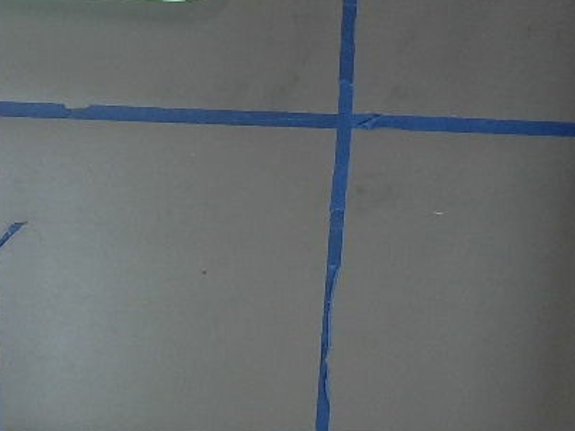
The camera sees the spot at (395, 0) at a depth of 17.9 in.
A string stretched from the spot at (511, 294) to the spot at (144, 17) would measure 12.7 in.
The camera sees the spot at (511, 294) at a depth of 19.3 in.
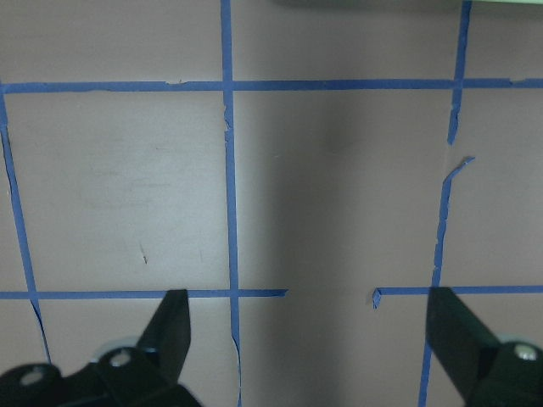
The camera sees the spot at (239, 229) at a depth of 17.9 in.
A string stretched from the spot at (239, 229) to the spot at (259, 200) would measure 1.6 in.
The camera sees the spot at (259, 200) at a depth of 17.5 in.
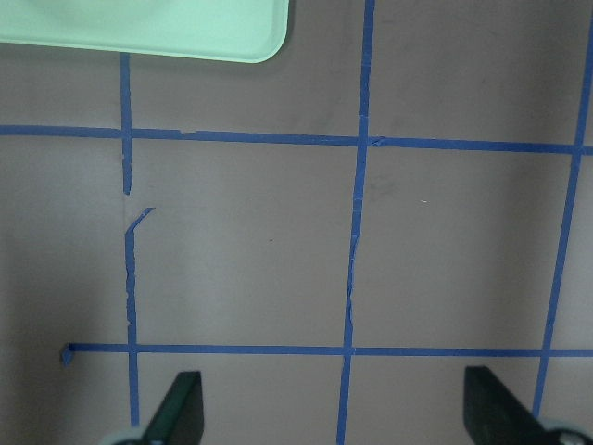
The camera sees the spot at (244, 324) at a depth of 19.0 in.
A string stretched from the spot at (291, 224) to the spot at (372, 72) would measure 7.0 in.
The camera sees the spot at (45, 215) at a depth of 17.8 in.
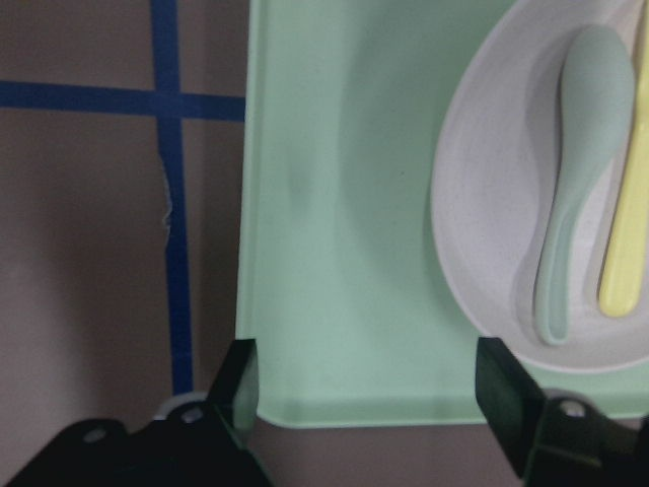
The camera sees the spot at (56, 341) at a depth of 8.3 in.
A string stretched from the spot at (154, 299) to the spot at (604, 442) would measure 7.1 in.
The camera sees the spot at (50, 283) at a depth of 8.0 in.
